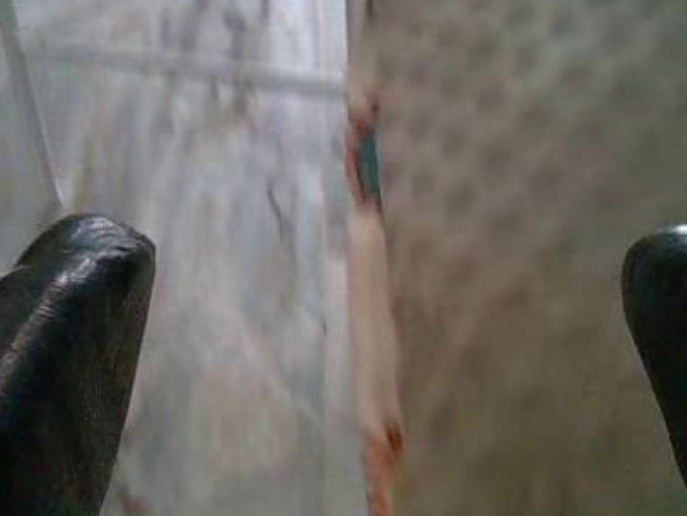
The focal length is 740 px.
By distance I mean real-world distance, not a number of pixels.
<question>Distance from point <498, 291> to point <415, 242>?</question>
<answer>2.8cm</answer>
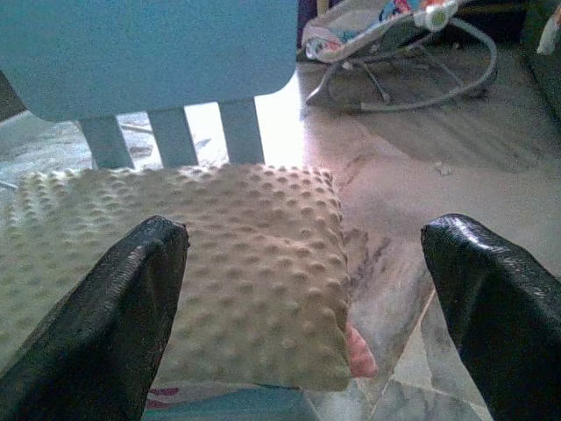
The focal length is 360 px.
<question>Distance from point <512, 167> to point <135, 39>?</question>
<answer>92.5cm</answer>
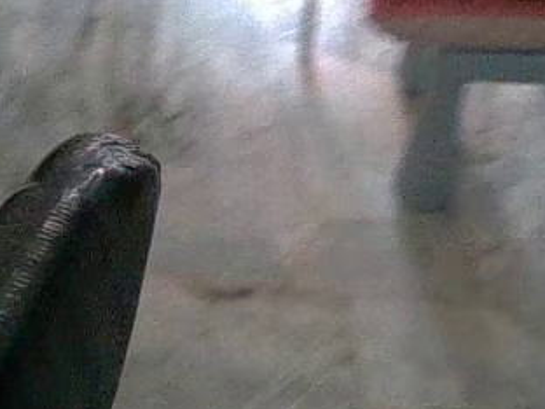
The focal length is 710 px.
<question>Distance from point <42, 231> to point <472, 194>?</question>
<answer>99.1cm</answer>
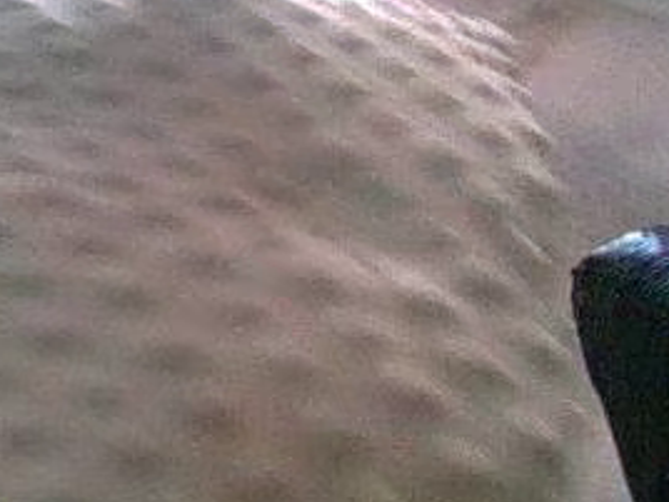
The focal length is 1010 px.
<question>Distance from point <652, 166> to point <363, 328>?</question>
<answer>67.4cm</answer>
